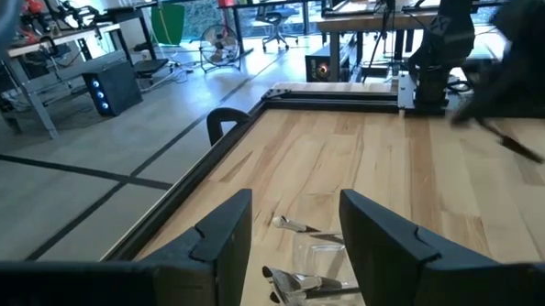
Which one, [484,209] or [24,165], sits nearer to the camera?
[484,209]

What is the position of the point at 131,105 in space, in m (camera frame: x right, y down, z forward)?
(-1.580, -0.530, 3.307)

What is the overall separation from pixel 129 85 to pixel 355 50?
2412 mm

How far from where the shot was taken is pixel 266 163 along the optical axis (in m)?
0.526

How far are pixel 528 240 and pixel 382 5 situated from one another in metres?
1.776

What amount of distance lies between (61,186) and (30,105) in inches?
50.25

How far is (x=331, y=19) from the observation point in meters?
1.714

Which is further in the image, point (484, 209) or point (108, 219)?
point (108, 219)

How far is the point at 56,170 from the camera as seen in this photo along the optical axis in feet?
7.363

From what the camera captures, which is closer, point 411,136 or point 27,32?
point 411,136

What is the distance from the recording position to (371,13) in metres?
1.695

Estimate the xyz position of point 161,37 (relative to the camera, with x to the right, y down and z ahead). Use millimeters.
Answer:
(-1555, -1630, 4139)

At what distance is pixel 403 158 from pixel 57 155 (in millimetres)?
2848

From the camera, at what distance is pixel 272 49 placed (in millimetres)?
4495

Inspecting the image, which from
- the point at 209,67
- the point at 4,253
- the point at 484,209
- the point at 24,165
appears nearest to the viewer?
the point at 484,209

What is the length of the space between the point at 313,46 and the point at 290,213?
415.8cm

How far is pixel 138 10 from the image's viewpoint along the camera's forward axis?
378.1 centimetres

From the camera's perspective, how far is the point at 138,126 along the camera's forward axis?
2.757m

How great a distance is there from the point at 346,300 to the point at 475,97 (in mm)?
265

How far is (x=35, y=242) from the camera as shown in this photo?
159.1 cm

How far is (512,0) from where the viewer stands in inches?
11.58

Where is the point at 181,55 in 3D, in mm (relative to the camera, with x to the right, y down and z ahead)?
(-1387, -1482, 4482)

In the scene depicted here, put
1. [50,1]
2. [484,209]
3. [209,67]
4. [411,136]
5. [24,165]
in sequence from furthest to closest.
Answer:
[209,67] → [50,1] → [24,165] → [411,136] → [484,209]
